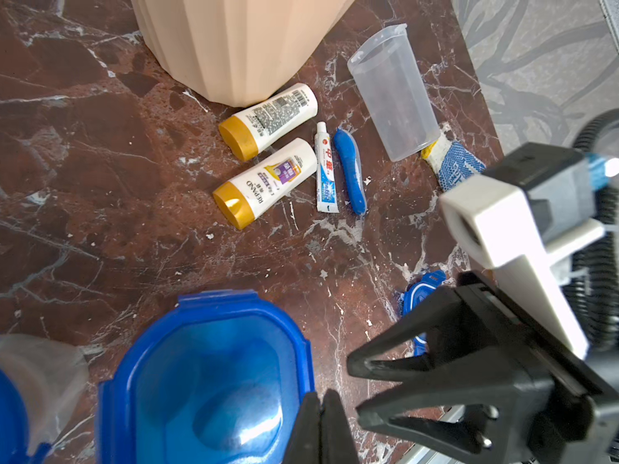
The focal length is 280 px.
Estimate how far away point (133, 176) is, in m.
0.245
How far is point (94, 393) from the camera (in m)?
0.205
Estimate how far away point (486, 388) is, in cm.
12.5
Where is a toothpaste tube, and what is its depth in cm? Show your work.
Location: (327, 192)
Edges: (318, 122), (328, 212)
Size in pixels = sqrt((328 - 318)^2 + (212 - 122)^2) = 91 px
True size: about 10.7 cm
Depth = focal length * true size / size in pixels = 280 * 10.7 / 91 = 32.9 cm
